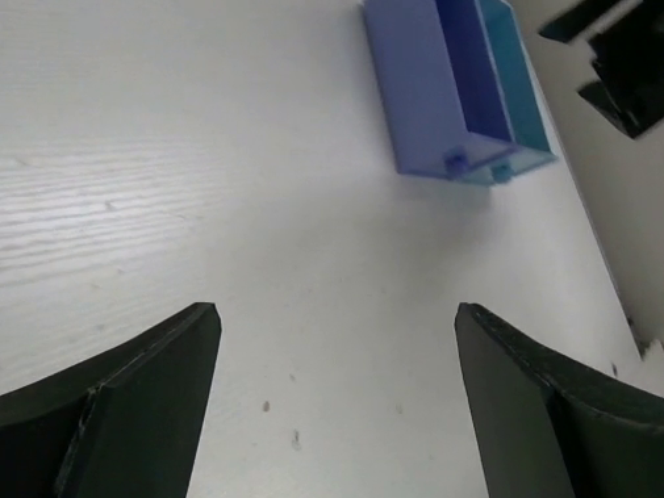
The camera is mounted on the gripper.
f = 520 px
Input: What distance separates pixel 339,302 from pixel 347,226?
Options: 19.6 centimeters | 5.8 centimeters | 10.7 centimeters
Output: 5.8 centimeters
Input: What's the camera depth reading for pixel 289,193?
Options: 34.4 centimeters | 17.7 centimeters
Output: 34.4 centimeters
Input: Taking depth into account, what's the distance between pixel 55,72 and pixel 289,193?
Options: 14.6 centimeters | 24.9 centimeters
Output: 14.6 centimeters
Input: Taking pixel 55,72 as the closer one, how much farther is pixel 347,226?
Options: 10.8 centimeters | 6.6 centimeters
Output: 10.8 centimeters
